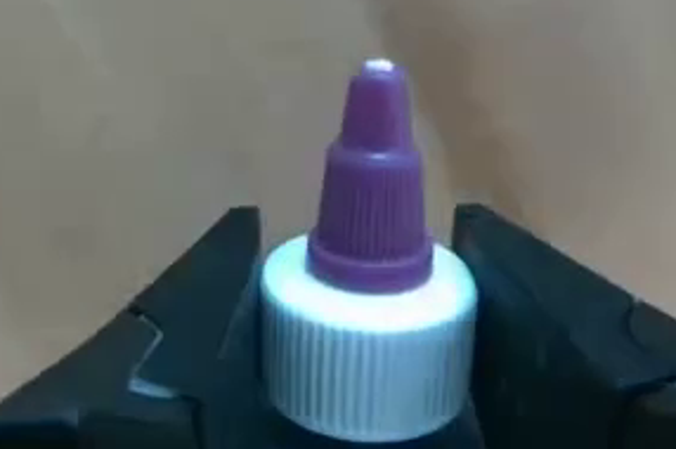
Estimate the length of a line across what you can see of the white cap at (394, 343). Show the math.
Actual span: about 2.3 cm
Endpoints: (263, 334), (471, 349)
Span in pixels = sqrt((471 - 263)^2 + (349 - 334)^2) = 209 px
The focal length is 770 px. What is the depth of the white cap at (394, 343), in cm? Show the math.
Depth = focal length * actual span / span in pixels = 770 * 2.3 / 209 = 8.5 cm
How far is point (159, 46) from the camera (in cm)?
11.9
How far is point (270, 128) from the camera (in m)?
0.123
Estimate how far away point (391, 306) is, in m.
0.084
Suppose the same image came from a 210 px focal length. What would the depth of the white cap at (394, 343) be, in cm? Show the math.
Depth = focal length * actual span / span in pixels = 210 * 2.3 / 209 = 2.3 cm
